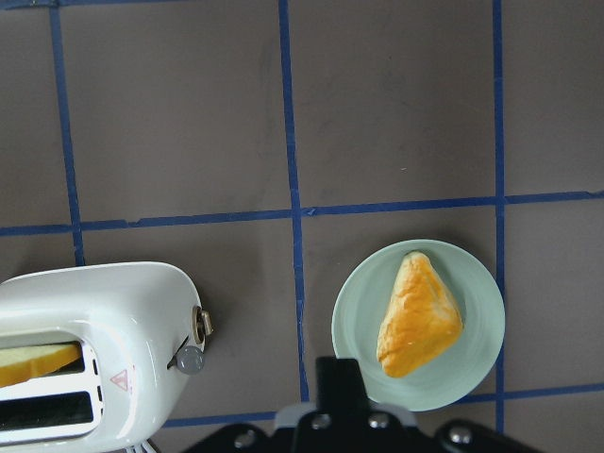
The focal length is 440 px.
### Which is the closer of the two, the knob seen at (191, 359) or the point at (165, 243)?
the knob seen at (191, 359)

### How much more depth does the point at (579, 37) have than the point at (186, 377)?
8.3 cm

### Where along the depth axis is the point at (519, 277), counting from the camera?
52.0 cm

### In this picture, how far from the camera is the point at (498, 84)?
49.3 cm

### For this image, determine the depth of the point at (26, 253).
48.7 cm

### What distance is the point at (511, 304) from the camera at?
52.3 cm

